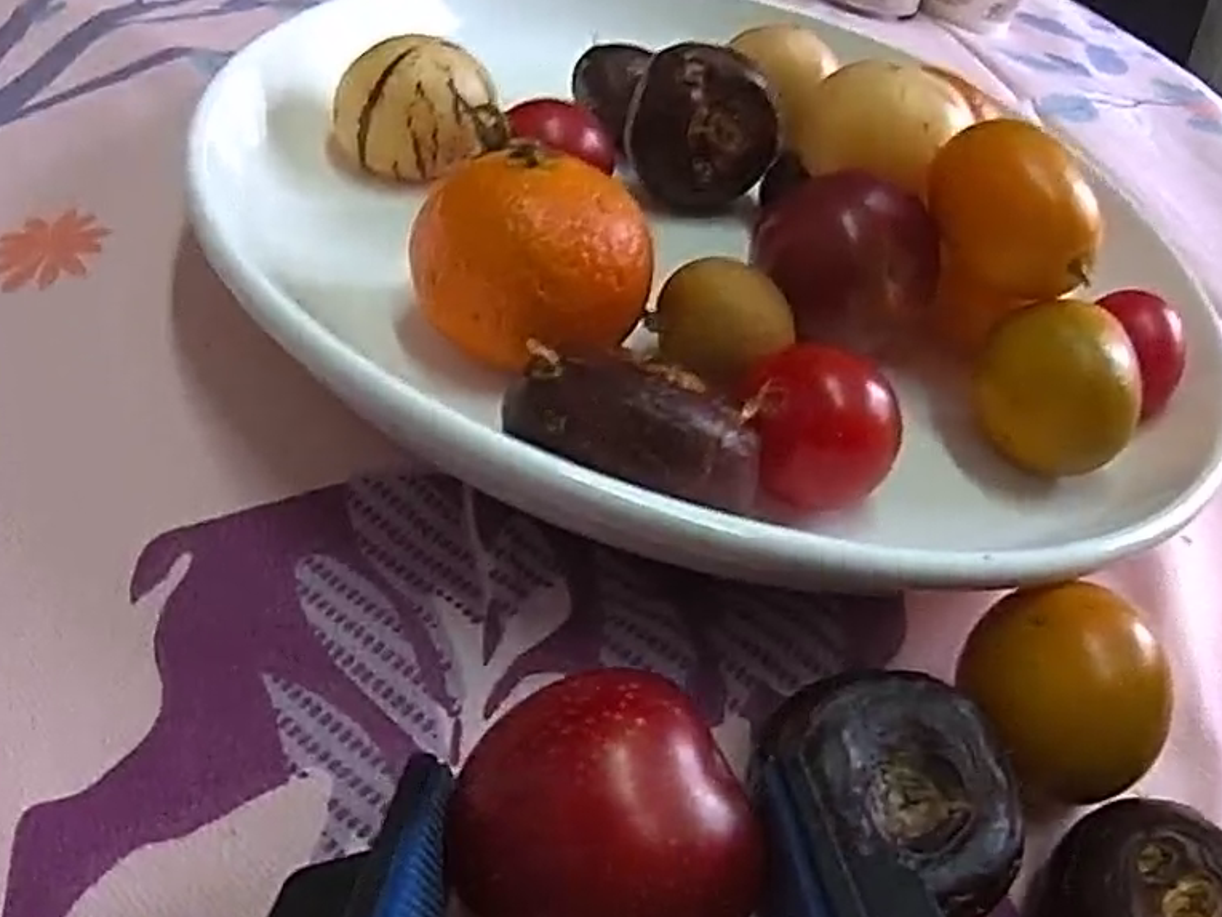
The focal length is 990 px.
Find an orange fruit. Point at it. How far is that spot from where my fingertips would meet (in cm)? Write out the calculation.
Where the fingertips would meet: pixel (600, 798), depth ≈ 13.1 cm
Orange fruit: pixel (531, 250), depth ≈ 16.5 cm
Ahead = object depth − fingertip depth = 16.5 − 13.1 = 3.4 cm
Right of the fingertips ≈ -1.2 cm
Down from the fingertips ≈ -8.5 cm
Straight-line distance = √(ahead² + right² + down²) = √(3.4² + (-1.2)² + (-8.5)²) = 9.2 cm
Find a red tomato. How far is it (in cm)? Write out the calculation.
Location: (824, 408)
Edge pixels: (813, 343), (840, 508)
Apparent span = √((840 − 813)² + (508 − 343)²) = 167 px
Actual span ≈ 2.9 cm
Distance = focal length × actual span ÷ apparent span = 990 × 2.9 ÷ 167 = 17.2 cm
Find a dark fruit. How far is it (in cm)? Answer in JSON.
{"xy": [699, 133], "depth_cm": 22.4}
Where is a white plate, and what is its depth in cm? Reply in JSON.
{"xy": [299, 236], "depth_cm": 20.3}
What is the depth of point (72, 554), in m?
0.154
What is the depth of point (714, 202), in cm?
24.0
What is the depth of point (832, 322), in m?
0.194
